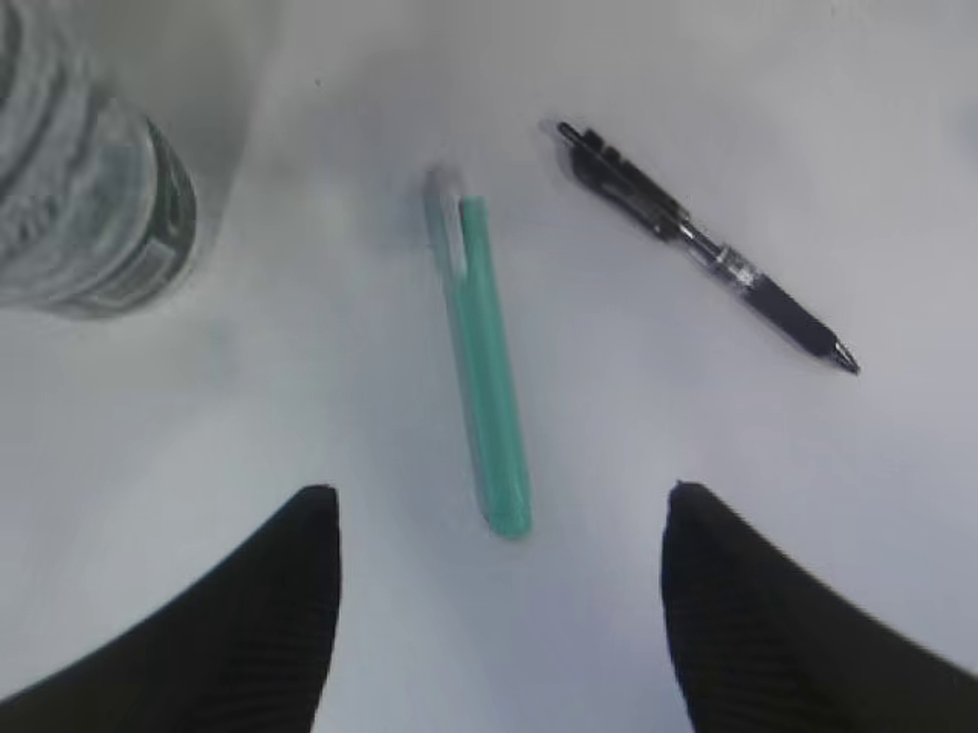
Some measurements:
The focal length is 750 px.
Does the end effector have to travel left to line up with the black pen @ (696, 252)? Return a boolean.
false
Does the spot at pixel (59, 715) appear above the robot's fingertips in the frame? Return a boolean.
false
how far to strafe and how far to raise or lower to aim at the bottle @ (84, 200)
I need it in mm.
75 to the left; 48 up
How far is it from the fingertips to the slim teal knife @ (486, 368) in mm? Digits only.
137
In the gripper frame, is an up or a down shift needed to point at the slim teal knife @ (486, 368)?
down
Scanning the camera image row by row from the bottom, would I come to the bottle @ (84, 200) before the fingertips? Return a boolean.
false
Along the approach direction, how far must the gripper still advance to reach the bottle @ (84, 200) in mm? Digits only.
34
